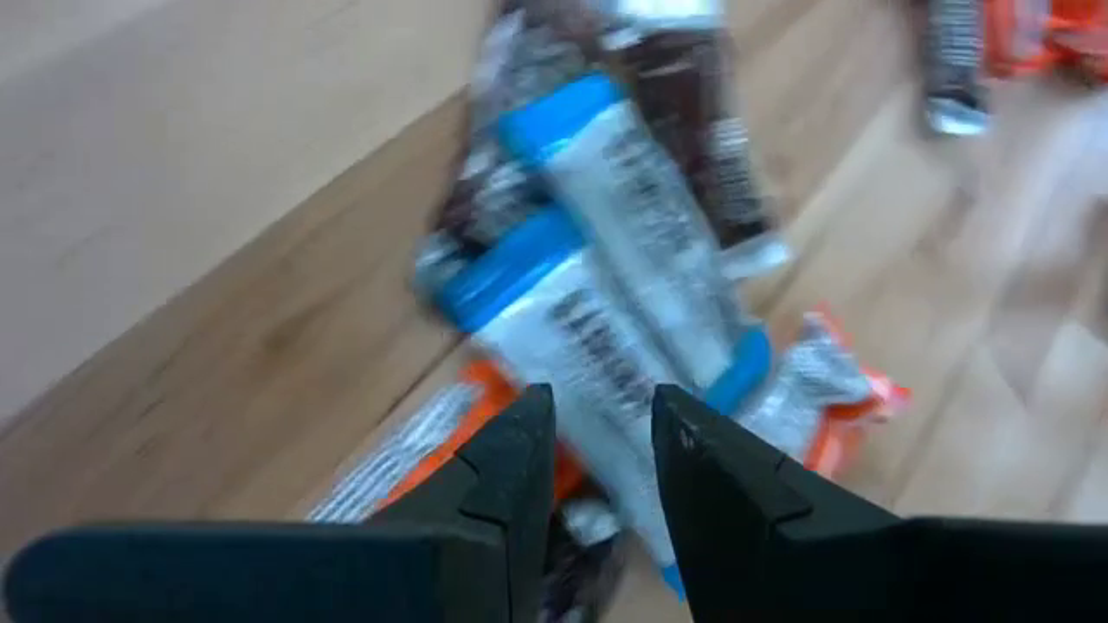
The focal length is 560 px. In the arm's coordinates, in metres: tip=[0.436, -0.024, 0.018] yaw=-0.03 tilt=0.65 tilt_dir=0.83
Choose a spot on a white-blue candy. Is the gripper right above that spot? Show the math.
White-blue candy: at (608, 407)
Spot straight below the gripper: (586, 412)
Error right in the picture ≈ 0.005 m
Error up in the picture ≈ 0.001 m
Picture right, in the arm's axes = (cos(yaw), sin(yaw)) = (cos(-0.03), sin(-0.03)) = (1.000, -0.030)
Picture up, in the arm's axes = (-sin(yaw), cos(yaw)) = (0.030, 1.000)
Move = error right × picture right + error up × picture up = 0.005 × (1.000, -0.030) + 0.001 × (0.030, 1.000) = (0.005, 0.001) m
New position = tip + move = (0.436, -0.024) + (0.005, 0.001) = (0.441, -0.023) m
Length of the move = √(0.005² + 0.001²) = 0.005 m
Lined up (within 0.02 m)? 0.005 < 0.02, so yes
